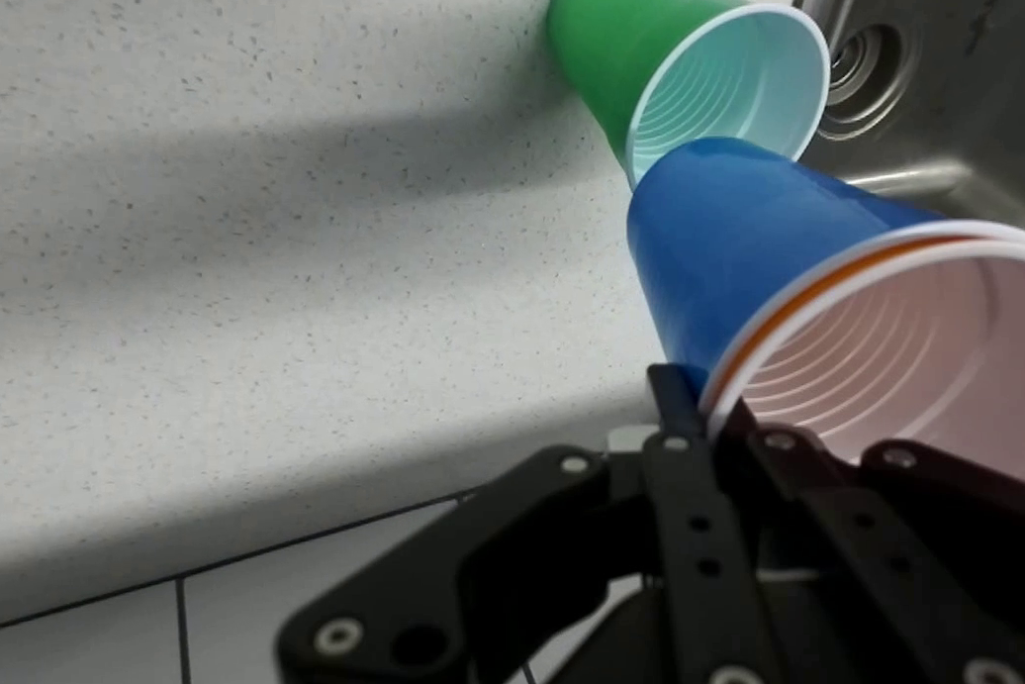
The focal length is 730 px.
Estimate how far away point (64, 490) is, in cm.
44.6
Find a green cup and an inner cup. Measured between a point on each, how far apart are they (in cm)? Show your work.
Green cup: at (705, 64), depth ≈ 32.0 cm
Inner cup: at (736, 87), depth ≈ 32.1 cm
Gap in the image plane ≈ 1.7 cm
Depth gap = 32.1 - 32.0 = 0.1 cm
Total distance = √(gap in the image plane² + depth gap²) = √(1.7² + 0.1²) = 1.7 cm
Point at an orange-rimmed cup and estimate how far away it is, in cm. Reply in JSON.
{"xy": [890, 322], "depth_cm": 20.9}
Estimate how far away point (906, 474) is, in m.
0.116
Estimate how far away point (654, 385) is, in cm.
15.7
